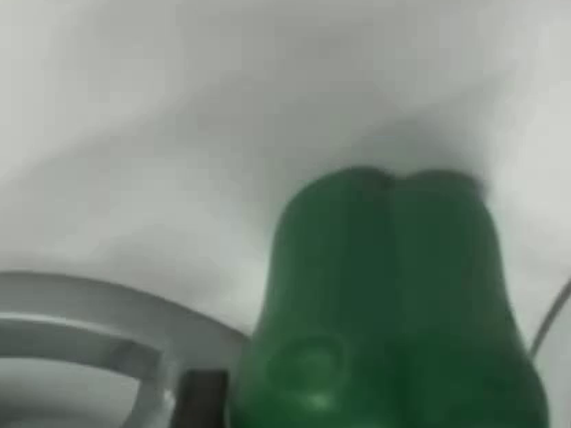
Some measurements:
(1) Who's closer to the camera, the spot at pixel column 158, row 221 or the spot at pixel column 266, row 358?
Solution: spot at pixel column 266, row 358
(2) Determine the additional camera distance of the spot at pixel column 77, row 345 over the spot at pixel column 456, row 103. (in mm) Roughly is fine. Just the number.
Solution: 32
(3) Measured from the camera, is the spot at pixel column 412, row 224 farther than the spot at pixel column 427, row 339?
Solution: yep
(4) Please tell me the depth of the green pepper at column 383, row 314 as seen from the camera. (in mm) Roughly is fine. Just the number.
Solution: 142
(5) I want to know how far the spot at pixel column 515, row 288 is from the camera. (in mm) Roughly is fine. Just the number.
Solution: 188
